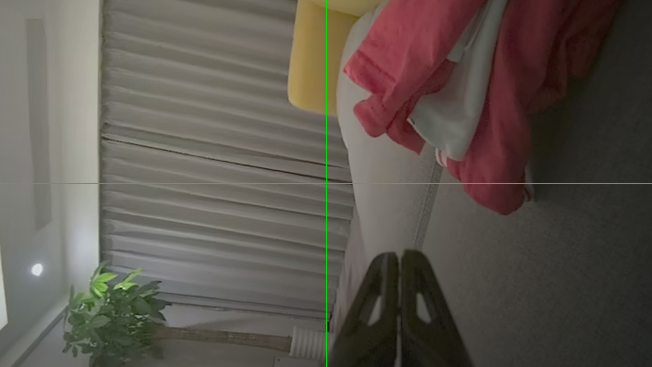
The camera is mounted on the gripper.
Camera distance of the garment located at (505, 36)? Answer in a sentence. Its depth is about 0.6 feet.
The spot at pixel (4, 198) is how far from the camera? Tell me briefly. Depth: 10.6 feet.
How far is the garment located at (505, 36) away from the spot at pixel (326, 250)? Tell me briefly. Straight line: 12.8 feet.
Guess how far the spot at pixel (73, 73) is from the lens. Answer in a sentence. It's 11.9 feet away.
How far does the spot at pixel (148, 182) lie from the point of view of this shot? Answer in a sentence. It's about 12.8 feet away.
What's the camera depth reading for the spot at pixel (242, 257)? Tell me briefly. Depth: 13.3 feet.
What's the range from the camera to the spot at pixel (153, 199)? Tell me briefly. Around 12.9 feet.
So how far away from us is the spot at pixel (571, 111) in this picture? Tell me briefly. Maybe 0.6 feet.
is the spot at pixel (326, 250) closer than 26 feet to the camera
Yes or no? Yes.
